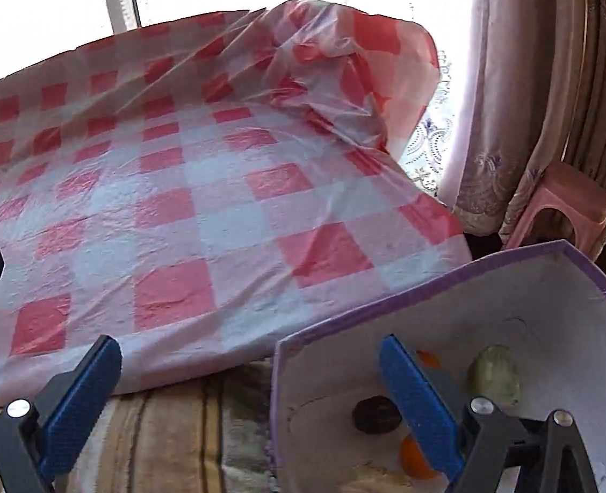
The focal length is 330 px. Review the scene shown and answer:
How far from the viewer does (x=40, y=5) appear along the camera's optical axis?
412 mm

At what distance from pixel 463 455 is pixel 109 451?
0.162 m

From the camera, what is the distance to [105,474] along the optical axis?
112mm

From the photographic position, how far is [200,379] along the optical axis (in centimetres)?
19.4

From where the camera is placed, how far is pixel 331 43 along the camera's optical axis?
0.327 m

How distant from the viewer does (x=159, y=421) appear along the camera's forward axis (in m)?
0.153

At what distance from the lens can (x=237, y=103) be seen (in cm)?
51.0

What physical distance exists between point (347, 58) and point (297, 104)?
115mm

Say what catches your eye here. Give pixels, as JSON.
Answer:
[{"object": "purple-edged box", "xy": [575, 281]}]

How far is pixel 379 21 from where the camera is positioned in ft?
1.045

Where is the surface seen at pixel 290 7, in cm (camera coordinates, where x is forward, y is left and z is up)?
(40.0, 0.3, 35.4)

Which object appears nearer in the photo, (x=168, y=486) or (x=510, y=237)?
(x=168, y=486)

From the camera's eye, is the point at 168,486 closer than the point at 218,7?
Yes

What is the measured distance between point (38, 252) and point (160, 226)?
5.25 inches

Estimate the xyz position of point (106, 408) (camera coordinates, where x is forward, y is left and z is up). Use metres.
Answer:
(0.153, 0.112, -0.097)

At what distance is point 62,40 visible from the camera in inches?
19.87

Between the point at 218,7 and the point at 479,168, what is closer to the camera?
the point at 218,7

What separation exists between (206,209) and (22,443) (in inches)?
10.12
